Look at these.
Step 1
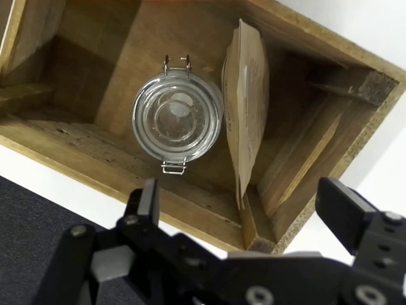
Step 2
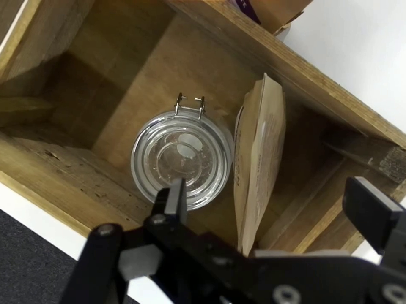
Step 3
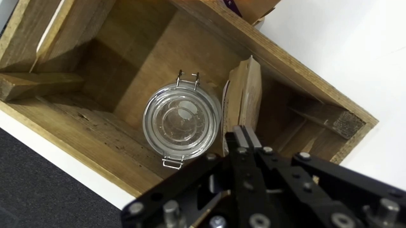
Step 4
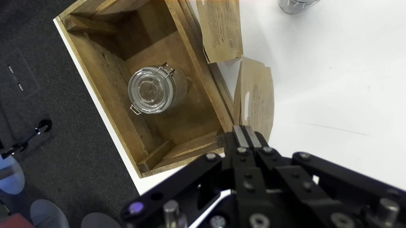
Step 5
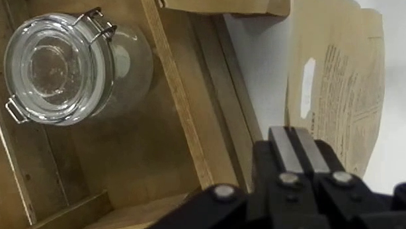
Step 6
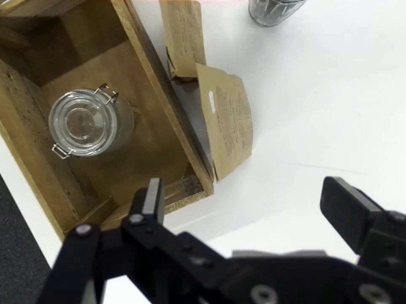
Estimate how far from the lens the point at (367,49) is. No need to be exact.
0.47 m.
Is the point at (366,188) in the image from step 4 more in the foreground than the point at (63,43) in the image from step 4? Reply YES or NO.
YES.
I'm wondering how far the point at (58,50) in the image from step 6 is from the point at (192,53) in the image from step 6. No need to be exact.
0.25 m.
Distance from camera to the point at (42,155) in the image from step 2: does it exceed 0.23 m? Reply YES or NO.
YES.
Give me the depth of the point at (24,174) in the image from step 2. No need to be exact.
0.26 m.
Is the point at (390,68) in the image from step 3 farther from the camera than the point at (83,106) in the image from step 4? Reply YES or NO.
NO.
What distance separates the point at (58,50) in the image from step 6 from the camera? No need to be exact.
0.48 m.
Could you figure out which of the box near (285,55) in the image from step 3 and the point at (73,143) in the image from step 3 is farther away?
The point at (73,143) in the image from step 3.
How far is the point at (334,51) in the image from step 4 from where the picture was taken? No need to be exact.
0.43 m.
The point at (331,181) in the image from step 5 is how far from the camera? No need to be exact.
0.13 m.
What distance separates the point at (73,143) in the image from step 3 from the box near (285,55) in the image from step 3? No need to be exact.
0.24 m.
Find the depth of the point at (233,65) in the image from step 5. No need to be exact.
0.41 m.
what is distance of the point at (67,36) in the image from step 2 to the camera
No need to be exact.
0.34 m.
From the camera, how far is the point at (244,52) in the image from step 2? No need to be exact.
0.30 m.
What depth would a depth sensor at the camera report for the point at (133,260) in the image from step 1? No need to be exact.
0.11 m.
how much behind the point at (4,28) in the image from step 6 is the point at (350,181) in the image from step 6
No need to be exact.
0.08 m.
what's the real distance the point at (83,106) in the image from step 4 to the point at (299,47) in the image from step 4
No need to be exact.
1.54 m.
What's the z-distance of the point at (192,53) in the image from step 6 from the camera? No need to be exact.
0.39 m.
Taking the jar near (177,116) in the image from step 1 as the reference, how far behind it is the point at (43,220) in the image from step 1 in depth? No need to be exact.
1.03 m.
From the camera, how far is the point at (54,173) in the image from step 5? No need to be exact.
0.47 m.
